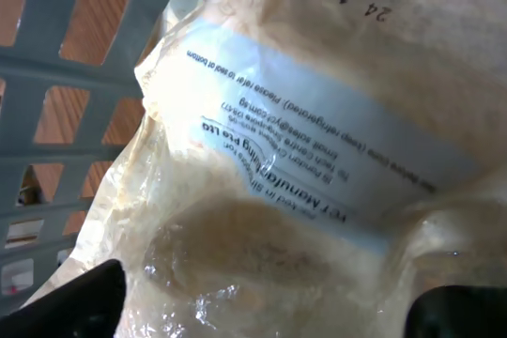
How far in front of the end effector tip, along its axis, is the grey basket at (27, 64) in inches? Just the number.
1.0
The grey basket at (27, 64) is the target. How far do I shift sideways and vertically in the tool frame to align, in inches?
left: 2.8, up: 2.4
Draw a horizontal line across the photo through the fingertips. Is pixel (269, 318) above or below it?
below
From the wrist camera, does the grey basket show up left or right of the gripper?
left
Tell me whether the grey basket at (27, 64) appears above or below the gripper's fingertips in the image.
above
